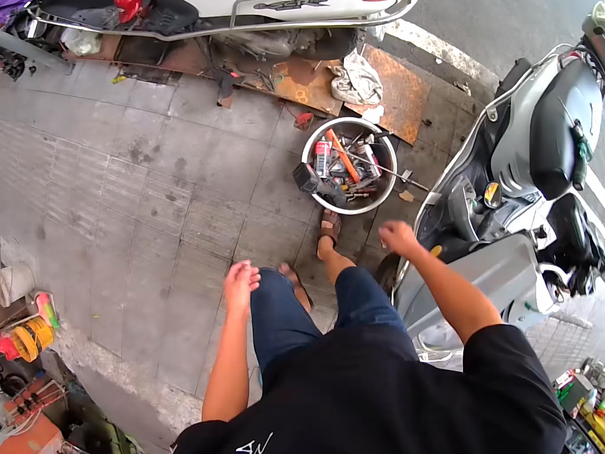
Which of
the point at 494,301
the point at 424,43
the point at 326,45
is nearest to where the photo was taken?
the point at 494,301

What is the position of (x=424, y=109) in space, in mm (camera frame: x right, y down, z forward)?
(619, -577, 1150)

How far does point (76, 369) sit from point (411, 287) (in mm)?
2401

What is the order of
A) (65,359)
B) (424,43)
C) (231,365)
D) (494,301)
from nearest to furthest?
(231,365), (494,301), (424,43), (65,359)

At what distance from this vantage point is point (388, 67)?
105.7 cm

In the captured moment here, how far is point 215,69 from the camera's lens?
0.991m

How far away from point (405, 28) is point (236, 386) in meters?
1.722

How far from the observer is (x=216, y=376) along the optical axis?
1.404ft

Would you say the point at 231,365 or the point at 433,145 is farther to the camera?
the point at 433,145

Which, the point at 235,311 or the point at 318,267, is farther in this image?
the point at 318,267

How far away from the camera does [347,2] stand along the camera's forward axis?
0.449m

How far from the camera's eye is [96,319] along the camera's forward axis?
4.267 ft

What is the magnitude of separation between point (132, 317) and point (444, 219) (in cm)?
174.1

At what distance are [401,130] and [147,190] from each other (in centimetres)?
129.9

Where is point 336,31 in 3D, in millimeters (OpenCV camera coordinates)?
(138, -704, 779)

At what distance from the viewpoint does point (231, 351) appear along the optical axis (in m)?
0.468

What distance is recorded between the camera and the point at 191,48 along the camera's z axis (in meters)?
0.947

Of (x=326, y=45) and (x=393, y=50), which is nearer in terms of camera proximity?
(x=326, y=45)

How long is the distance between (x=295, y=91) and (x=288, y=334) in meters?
0.940

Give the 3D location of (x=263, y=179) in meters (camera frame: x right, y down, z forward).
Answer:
(-0.179, -0.219, 1.219)

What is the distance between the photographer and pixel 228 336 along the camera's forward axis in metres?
0.488

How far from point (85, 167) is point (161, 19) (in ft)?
3.458

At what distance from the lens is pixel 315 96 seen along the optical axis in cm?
103.8
